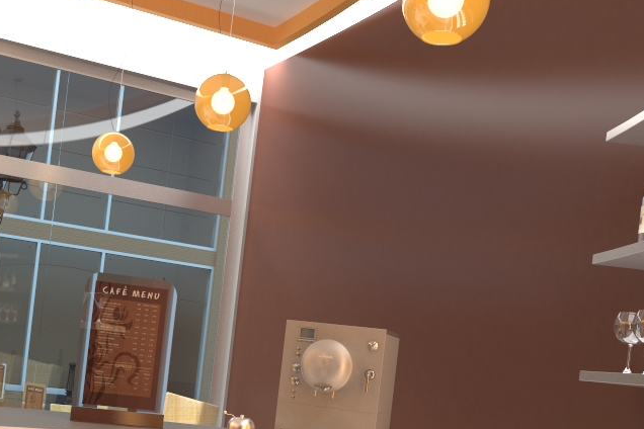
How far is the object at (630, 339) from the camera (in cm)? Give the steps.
Opposite edges: (624, 311), (628, 374)
Physical size ≈ 22.0 cm
Size in pixels = √((628 - 624)² + (374 - 311)²) = 63 px
Focal length ≈ 900 px
Distance = focal length · physical size / size in pixels = 900 · 22.0 / 63 = 314.3 cm
